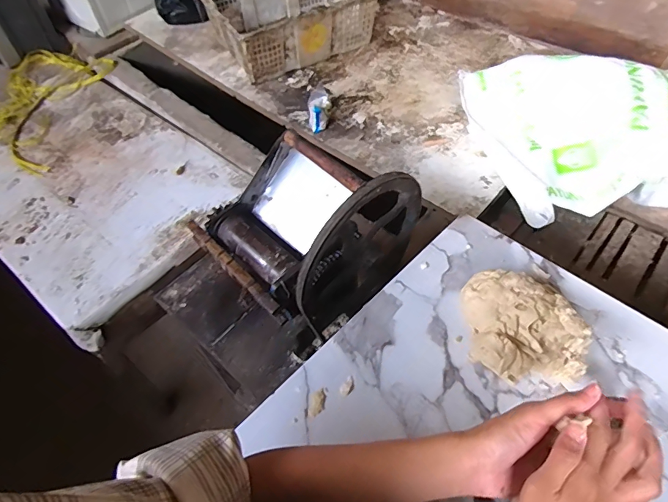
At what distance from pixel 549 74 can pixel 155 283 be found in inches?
39.23

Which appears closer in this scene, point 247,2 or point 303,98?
point 303,98

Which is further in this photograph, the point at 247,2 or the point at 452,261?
the point at 247,2

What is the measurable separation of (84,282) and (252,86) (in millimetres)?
723

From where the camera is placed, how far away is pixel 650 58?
1236 mm

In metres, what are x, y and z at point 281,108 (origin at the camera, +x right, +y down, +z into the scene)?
(-0.150, -0.411, 1.230)

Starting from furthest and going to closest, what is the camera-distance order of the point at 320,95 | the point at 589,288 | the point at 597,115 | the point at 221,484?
the point at 320,95, the point at 597,115, the point at 589,288, the point at 221,484

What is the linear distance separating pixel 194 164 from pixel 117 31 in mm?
741

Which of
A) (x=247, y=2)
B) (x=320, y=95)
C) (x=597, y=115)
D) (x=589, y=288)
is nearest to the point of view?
(x=589, y=288)

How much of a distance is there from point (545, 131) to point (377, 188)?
24.56 inches

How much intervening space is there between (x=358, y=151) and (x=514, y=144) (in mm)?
373

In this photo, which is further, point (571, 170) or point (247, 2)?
point (247, 2)

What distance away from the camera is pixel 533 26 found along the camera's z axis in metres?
1.362

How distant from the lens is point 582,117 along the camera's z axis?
0.925 meters

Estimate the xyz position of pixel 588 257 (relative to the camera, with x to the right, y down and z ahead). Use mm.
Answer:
(643, 16, 1081)

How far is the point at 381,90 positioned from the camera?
1.245 meters

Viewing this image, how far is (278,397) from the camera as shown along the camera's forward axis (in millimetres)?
528

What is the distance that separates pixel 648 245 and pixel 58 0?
6.854 feet

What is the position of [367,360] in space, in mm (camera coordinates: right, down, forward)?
(43, 141, 551)

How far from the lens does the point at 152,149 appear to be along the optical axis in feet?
3.853

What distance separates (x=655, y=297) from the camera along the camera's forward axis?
101.5cm

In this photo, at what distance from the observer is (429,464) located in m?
0.337

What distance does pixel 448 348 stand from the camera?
554mm
